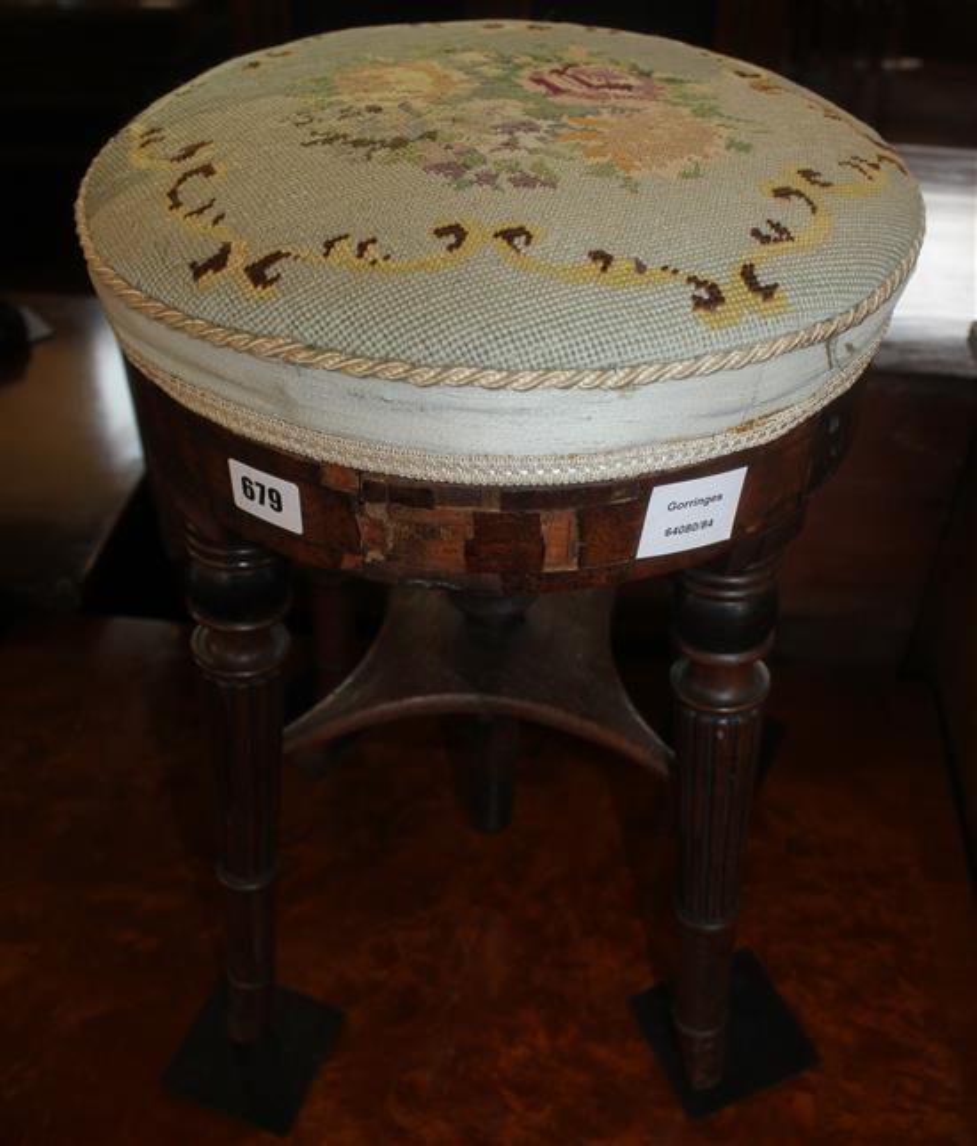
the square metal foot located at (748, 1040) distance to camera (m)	1.13
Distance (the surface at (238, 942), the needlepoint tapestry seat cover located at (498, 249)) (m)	0.47
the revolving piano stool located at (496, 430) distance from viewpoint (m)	0.77
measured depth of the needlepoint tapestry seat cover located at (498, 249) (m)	0.77
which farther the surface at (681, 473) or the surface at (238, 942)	surface at (238, 942)
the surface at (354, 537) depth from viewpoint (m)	0.83
